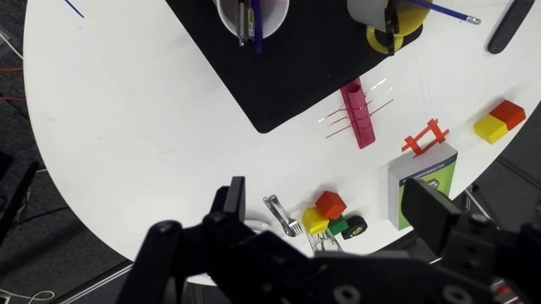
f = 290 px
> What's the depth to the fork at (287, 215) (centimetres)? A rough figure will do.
Roughly 77 centimetres from the viewpoint.
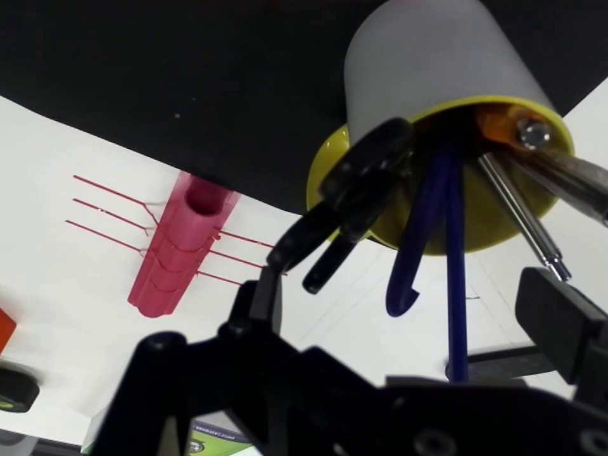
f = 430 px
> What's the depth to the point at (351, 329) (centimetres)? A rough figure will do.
Roughly 44 centimetres from the viewpoint.
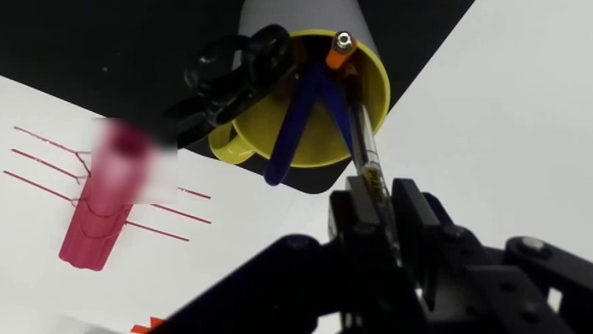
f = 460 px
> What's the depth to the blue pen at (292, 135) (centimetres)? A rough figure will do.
Roughly 23 centimetres from the viewpoint.
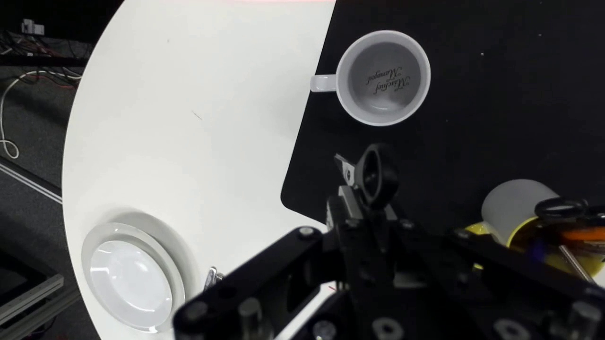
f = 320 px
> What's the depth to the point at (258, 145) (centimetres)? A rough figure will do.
Roughly 48 centimetres from the viewpoint.
